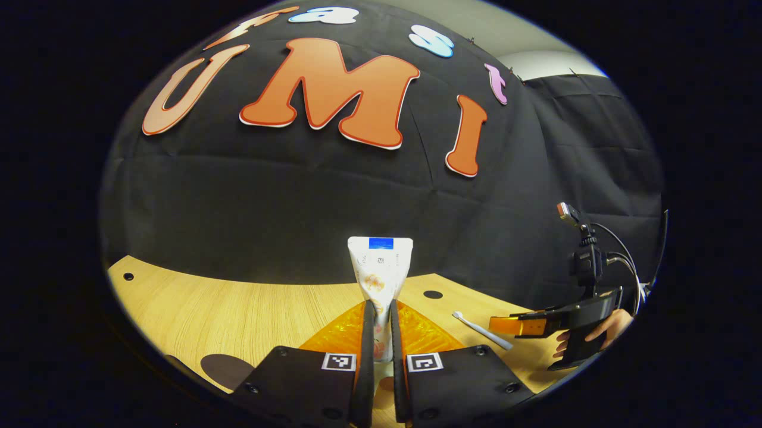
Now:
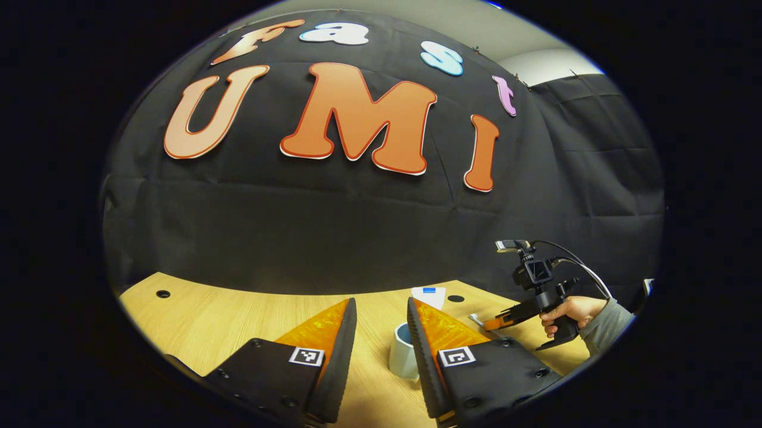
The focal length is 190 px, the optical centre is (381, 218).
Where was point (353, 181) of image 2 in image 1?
[315, 152]
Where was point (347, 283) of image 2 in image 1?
[309, 271]
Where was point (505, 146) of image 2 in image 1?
[492, 131]
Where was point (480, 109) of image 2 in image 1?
[467, 91]
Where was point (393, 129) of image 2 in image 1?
[365, 99]
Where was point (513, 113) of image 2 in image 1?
[504, 101]
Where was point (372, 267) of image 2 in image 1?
[336, 254]
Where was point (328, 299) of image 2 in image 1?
[288, 288]
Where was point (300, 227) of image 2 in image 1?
[253, 204]
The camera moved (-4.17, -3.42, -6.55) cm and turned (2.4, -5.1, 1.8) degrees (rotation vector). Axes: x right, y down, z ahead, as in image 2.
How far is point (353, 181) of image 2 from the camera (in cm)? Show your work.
In image 1: (315, 152)
Lens distortion: too large to triangulate
Depth: about 43.2 cm
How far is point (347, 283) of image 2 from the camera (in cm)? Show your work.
In image 1: (309, 271)
Lens distortion: too large to triangulate
Depth: about 49.2 cm
